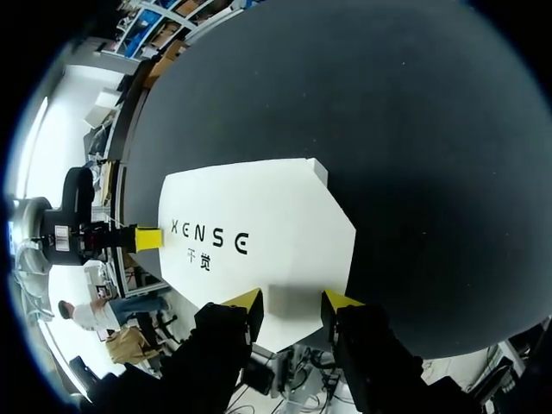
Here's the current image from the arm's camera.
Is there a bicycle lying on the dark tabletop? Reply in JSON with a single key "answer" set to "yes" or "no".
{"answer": "no"}
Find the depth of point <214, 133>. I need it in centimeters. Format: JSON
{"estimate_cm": 21.2}
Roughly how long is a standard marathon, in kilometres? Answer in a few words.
About 42 kilometres
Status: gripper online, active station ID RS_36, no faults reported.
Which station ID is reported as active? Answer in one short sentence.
The active station ID is RS_36.
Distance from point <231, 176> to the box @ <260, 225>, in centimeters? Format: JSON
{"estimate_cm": 5.2}
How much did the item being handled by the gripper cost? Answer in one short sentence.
The photo can't show what it cost.
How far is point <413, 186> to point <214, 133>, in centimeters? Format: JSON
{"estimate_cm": 24.0}
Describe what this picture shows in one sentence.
A wide-angle view from a gripper shows a white object with black lettering between dark jaws with yellow tips, over a dark tabletop in a cluttered room.
